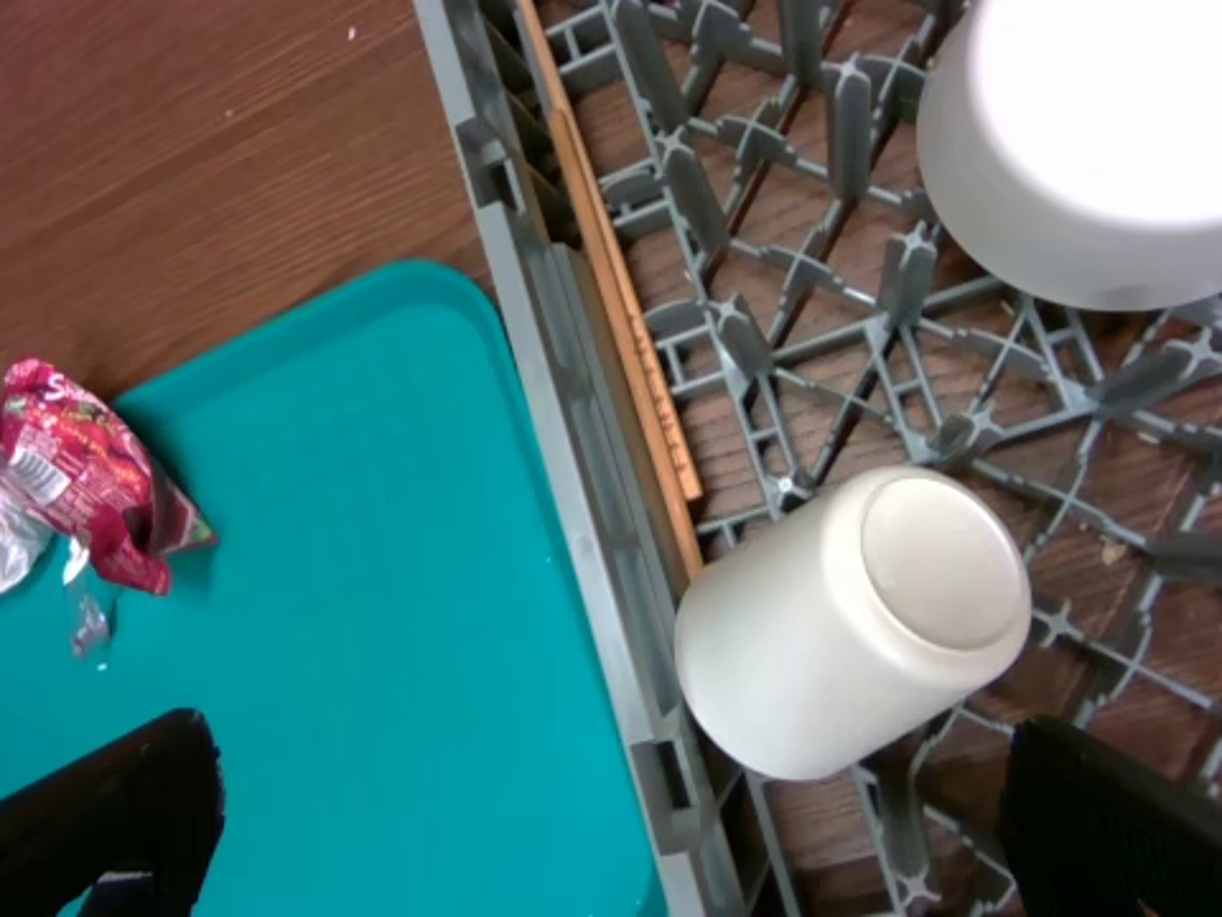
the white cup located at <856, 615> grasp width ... 0.058 metres
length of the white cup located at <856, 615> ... 0.091 metres
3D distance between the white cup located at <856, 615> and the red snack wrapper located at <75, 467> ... 0.358 metres
